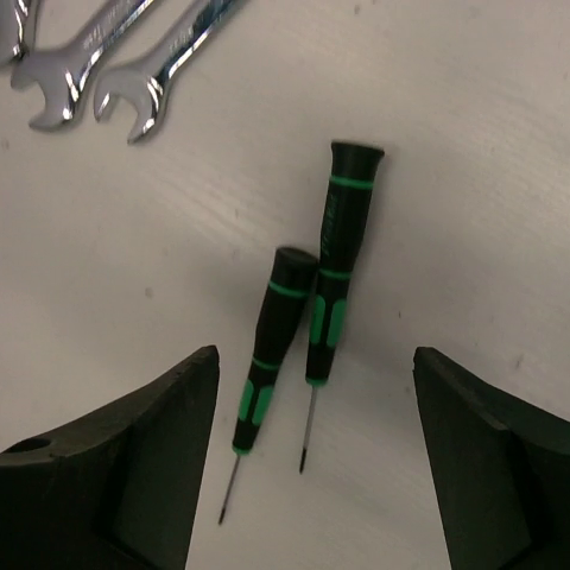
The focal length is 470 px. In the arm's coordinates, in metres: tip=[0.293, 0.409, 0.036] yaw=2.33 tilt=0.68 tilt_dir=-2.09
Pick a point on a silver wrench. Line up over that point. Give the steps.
Silver wrench: pixel (13, 17)
Where the gripper would land: (337, 329)
Offset right in the image ≈ -0.134 m
Offset up in the image ≈ 0.123 m
Image right, in the arm's axes = (cos(yaw), sin(yaw)) = (cos(2.33), sin(2.33)) = (-0.688, 0.725)
Image up, in the arm's axes = (-sin(yaw), cos(yaw)) = (-0.725, -0.688)
Move = offset right × image right + offset up × image up = -0.134 × (-0.688, 0.725) + 0.123 × (-0.725, -0.688) = (0.003, -0.182) m
New position = tip + move = (0.293, 0.409) + (0.003, -0.182) = (0.296, 0.227) m
Distance to move = √(0.003² + (-0.182)²) = 0.182 m
Lined up before moving (within 0.02 m)? 0.182 ≥ 0.02, so no
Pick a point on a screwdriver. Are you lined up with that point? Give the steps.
Screwdriver: pixel (293, 273)
Where the gripper would land: (337, 329)
Offset right in the image ≈ -0.016 m
Offset up in the image ≈ 0.022 m
Image right, in the arm's axes = (cos(yaw), sin(yaw)) = (cos(2.33), sin(2.33)) = (-0.688, 0.725)
Image up, in the arm's axes = (-sin(yaw), cos(yaw)) = (-0.725, -0.688)
Move = offset right × image right + offset up × image up = -0.016 × (-0.688, 0.725) + 0.022 × (-0.725, -0.688) = (-0.005, -0.027) m
New position = tip + move = (0.293, 0.409) + (-0.005, -0.027) = (0.288, 0.382) m
Distance to move = √((-0.005)² + (-0.027)²) = 0.027 m
Lined up (within 0.02 m)? 0.027 ≥ 0.02, so no
